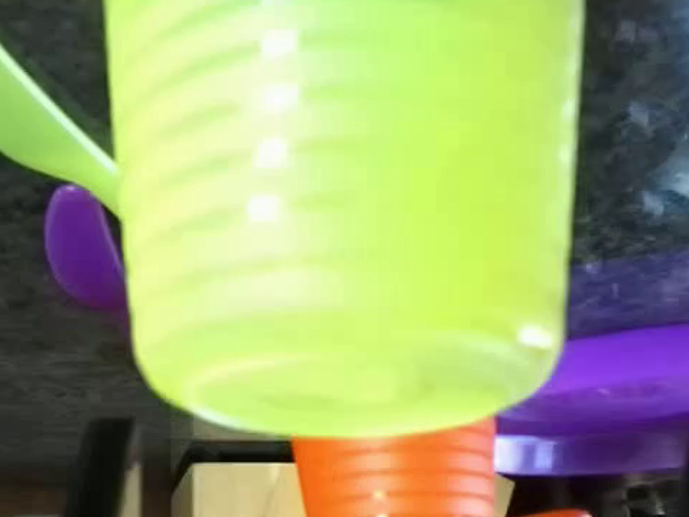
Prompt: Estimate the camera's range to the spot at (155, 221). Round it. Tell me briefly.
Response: Somewhere near 5 inches.

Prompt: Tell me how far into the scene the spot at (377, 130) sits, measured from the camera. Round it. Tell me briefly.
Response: Around 5 inches.

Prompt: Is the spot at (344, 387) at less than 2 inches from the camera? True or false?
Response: false

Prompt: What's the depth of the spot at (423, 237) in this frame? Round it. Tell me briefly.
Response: Estimated at 5 inches.

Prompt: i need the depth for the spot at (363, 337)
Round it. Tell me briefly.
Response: Looks like 5 inches.

